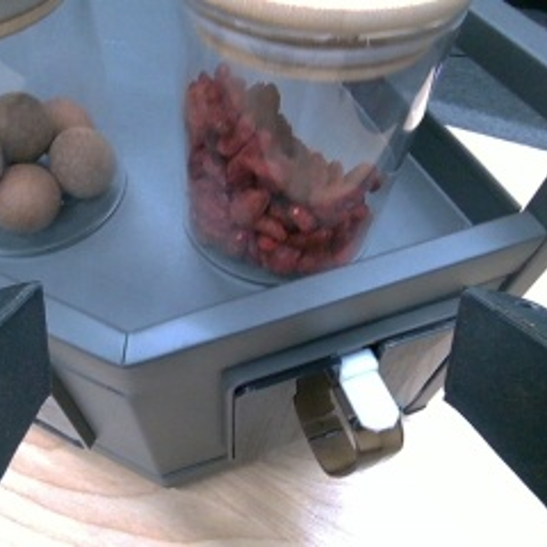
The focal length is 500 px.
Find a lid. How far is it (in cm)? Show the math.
Pixel: (306, 39)
Edge pixels: (203, 39), (434, 39)
Size in pixels = 434 − 203 = 231 px
Real size ≈ 4.4 cm
Depth = focal length × real size ÷ size in pixels = 500 × 4.4 ÷ 231 = 9.5 cm
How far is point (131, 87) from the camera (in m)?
0.216
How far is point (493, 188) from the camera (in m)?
0.153
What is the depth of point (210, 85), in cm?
10.8
